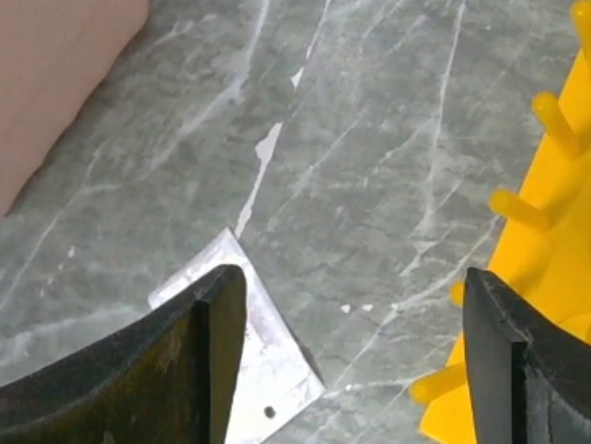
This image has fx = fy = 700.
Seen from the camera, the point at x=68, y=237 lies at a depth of 416mm.
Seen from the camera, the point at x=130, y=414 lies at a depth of 88mm.
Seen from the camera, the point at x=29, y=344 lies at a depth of 421mm.
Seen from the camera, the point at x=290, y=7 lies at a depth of 361mm.
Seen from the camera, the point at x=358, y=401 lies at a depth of 319mm.
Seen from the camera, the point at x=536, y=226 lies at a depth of 264mm.
